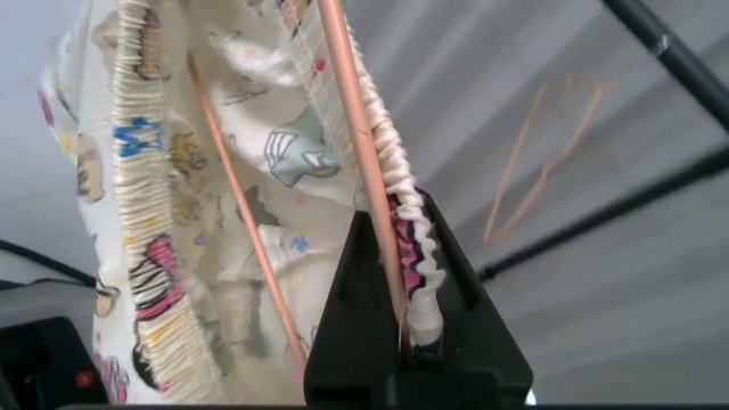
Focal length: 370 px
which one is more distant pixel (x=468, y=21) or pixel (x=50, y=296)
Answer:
pixel (x=468, y=21)
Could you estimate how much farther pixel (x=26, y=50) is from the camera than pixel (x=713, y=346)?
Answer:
253 mm
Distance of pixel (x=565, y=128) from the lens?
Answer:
959 mm
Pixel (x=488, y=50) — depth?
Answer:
1019 mm
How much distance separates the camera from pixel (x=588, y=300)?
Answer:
1089 mm
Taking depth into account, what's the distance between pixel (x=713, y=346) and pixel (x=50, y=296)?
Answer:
1512 mm
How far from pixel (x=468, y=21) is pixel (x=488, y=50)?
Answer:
99 mm
